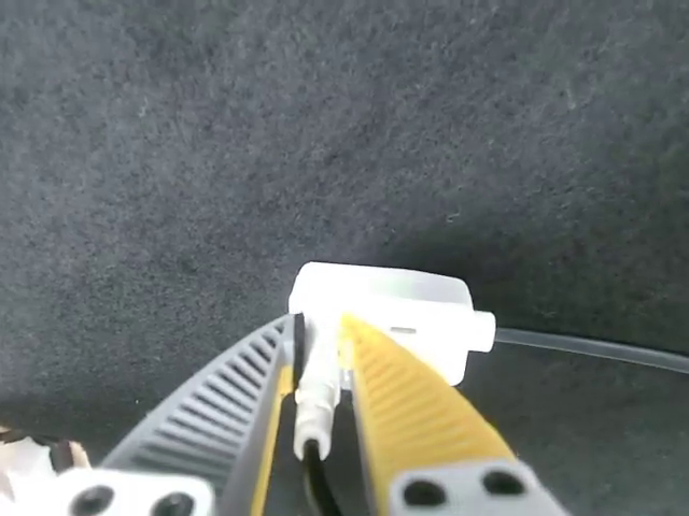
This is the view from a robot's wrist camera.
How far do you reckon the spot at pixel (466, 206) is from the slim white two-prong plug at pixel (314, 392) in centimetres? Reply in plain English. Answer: Roughly 5.8 cm in a straight line.
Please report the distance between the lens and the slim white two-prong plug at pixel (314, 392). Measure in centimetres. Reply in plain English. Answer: 11.9 cm or so.
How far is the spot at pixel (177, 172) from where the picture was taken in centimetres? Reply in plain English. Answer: It's 12.4 cm away.
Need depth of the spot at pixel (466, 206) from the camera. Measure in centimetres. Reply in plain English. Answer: The spot at pixel (466, 206) sits about 11.8 cm away.
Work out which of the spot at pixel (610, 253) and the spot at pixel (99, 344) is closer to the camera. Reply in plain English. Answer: Going with the spot at pixel (610, 253).
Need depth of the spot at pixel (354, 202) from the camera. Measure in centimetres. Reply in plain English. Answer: The depth is 12.1 cm.
